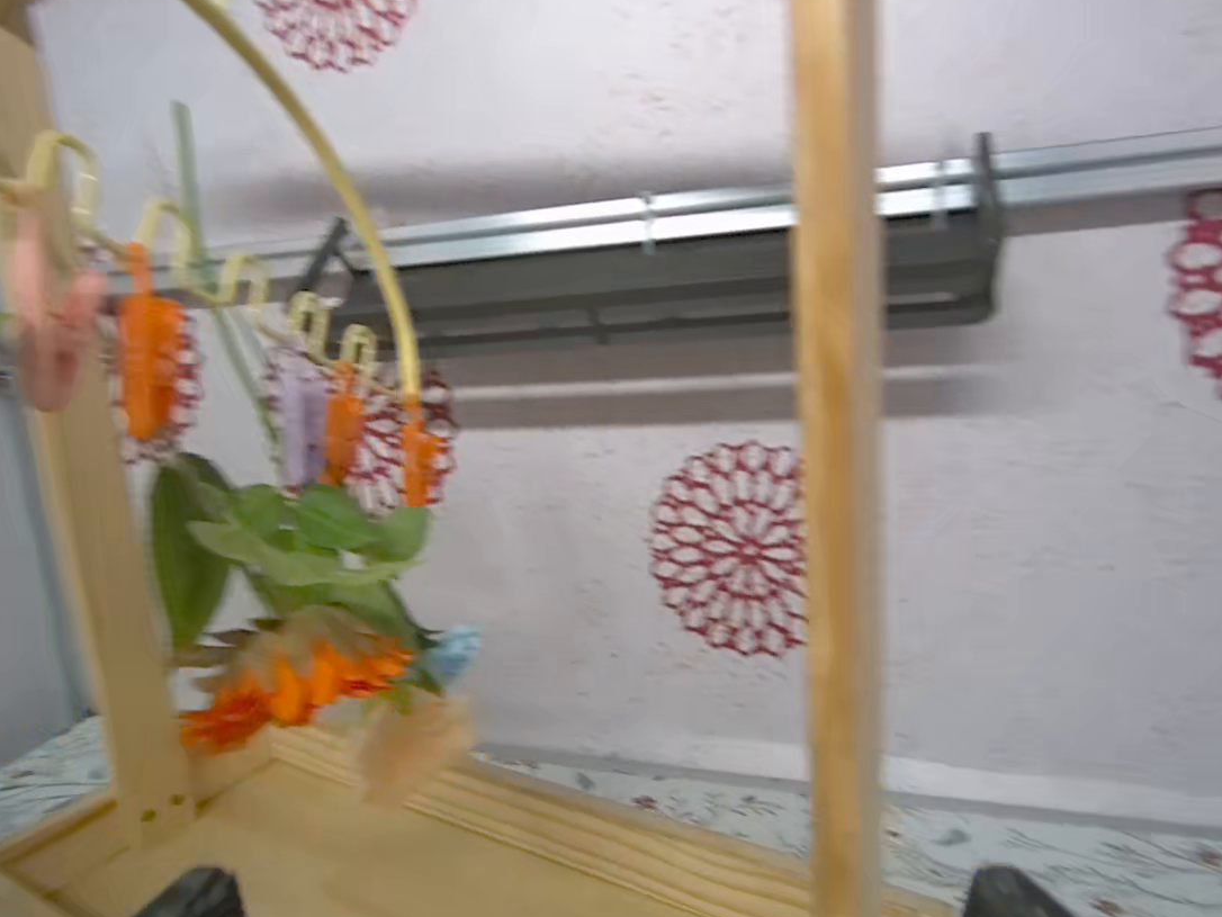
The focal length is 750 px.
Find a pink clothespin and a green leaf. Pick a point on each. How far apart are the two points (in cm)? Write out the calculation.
Pink clothespin: at (52, 326), depth ≈ 29.5 cm
Green leaf: at (187, 566), depth ≈ 33.2 cm
Offset across the image ≈ 9.7 cm
Depth offset = 33.2 - 29.5 = 3.7 cm
Distance = sqrt(offset across the image^2 + depth offset^2) = sqrt(9.7^2 + 3.7^2) = 10.4 cm
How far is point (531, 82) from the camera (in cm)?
60.0
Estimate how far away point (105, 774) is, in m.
0.688
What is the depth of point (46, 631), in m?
0.827
